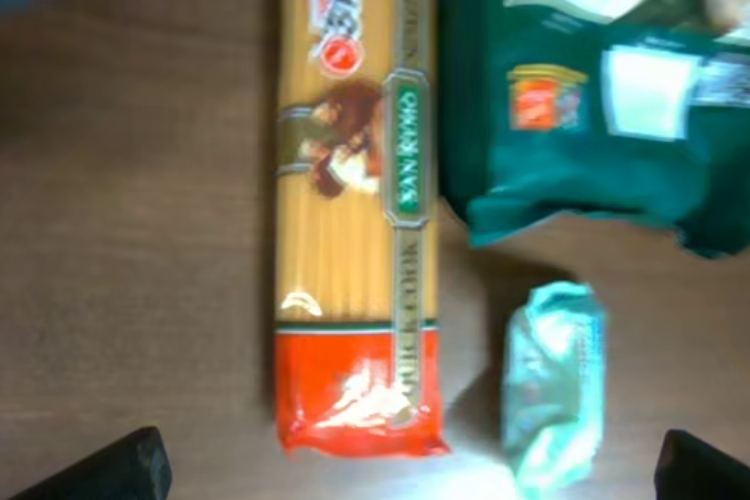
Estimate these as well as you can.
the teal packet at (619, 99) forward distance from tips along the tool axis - 20cm.
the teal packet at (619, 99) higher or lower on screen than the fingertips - Higher.
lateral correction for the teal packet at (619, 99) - Right.
